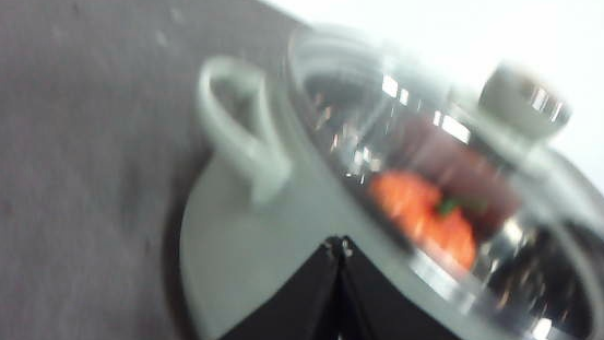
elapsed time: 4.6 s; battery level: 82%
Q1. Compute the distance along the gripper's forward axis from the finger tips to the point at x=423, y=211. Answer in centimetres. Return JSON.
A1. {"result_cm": 15.5}

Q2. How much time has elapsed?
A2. The elapsed time is 4.6 s.

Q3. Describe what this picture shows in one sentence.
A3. A pale grey-green pot with a clear lid sits on a dark surface, with something orange-red visible through the lid and the dark tip of a gripper at the bottom edge.

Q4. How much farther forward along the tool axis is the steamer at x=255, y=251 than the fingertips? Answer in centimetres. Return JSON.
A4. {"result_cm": 7.8}

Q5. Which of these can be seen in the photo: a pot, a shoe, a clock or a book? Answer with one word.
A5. Pot

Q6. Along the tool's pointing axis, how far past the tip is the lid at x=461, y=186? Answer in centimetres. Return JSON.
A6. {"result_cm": 19.5}

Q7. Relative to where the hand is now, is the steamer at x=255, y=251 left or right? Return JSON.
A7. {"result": "left"}

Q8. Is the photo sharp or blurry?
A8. The photo is blurry.

